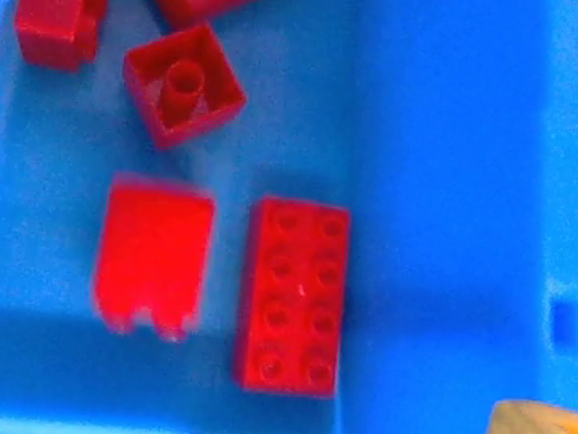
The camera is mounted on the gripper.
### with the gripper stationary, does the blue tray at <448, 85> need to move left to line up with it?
yes

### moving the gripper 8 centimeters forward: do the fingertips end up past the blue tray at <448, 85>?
no

